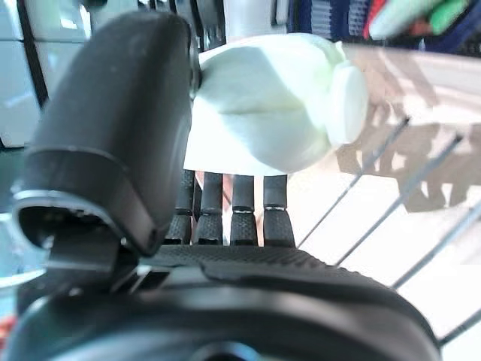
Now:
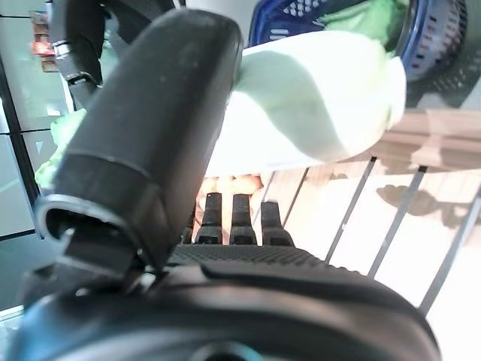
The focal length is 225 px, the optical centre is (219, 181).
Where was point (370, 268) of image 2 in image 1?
[367, 238]
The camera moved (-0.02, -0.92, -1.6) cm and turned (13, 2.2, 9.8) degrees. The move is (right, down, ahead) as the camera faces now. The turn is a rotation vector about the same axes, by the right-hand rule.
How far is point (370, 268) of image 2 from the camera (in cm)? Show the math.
In image 1: (367, 238)
Lens distortion: small
With the camera's turn undone = (367, 238) rotated by (-13, -2.2, -9.8) degrees = (377, 266)
Shift in x = 377 - 370 = 7 px, too small to triangulate
Estimated depth ≈ 35.9 cm
